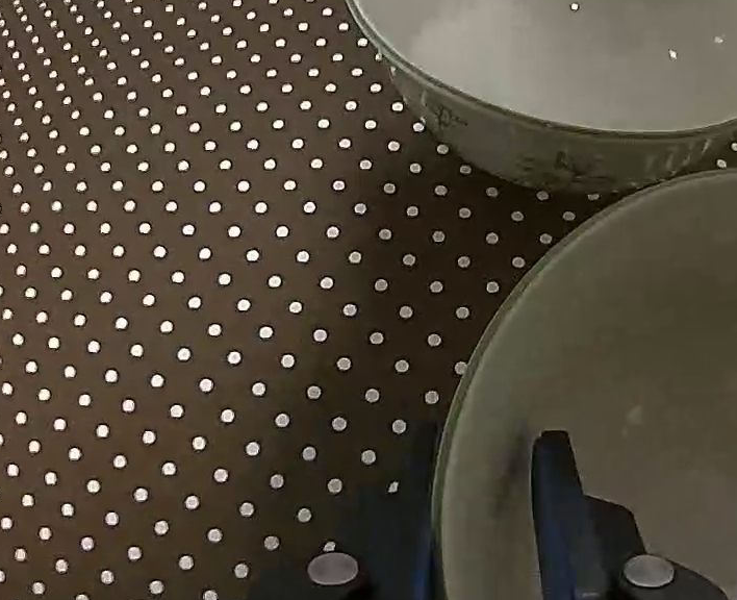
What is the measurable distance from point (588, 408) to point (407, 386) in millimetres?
66

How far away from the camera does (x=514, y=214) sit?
190mm

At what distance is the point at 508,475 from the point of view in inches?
3.93

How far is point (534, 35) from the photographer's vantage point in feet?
0.590

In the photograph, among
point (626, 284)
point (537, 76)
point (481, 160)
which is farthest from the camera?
point (537, 76)

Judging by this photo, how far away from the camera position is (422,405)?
16.9 cm

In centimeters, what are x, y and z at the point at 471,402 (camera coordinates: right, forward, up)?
(1.5, 9.4, -1.5)

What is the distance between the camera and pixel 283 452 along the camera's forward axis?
0.548 ft

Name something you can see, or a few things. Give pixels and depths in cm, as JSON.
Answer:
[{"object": "large pale bowl", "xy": [736, 345], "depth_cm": 11.4}, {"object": "dotted tablecloth", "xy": [111, 229], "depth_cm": 20.3}]

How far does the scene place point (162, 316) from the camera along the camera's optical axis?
0.187 metres

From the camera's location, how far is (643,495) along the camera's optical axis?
11.8 centimetres

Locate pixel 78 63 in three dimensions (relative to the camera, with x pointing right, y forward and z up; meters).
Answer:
(-0.127, 0.240, 0.097)

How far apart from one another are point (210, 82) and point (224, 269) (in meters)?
0.080

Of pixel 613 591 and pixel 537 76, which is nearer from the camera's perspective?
pixel 613 591

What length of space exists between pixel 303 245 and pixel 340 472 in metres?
0.068

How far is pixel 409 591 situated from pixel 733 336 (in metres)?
0.083

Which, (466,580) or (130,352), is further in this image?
(130,352)

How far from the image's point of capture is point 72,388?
7.13 inches
